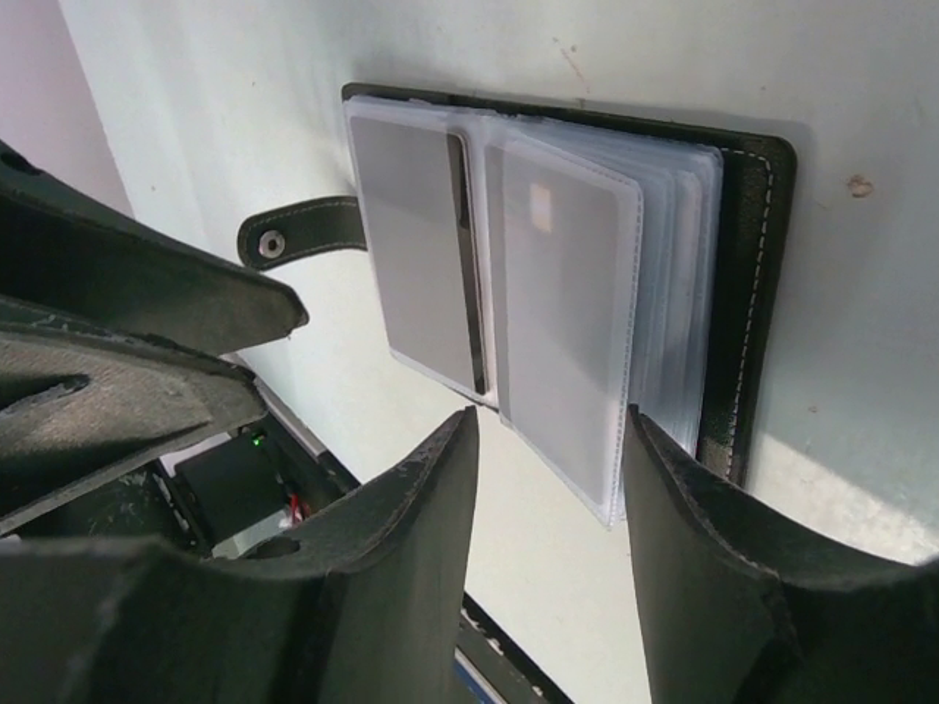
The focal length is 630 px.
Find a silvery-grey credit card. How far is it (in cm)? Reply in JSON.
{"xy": [410, 157], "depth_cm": 18.7}
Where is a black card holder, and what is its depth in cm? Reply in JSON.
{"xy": [759, 157], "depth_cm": 11.6}
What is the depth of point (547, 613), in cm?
26.1
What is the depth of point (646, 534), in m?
0.108
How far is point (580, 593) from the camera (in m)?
0.234
